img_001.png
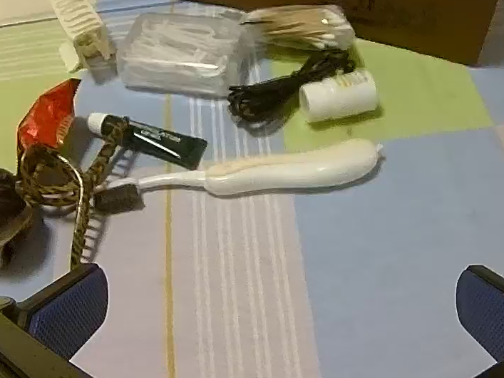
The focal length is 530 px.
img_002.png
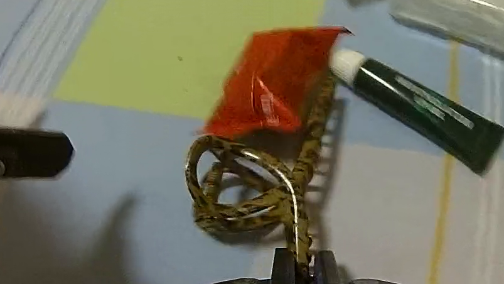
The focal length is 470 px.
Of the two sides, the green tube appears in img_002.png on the right.
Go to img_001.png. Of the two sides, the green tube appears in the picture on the left.
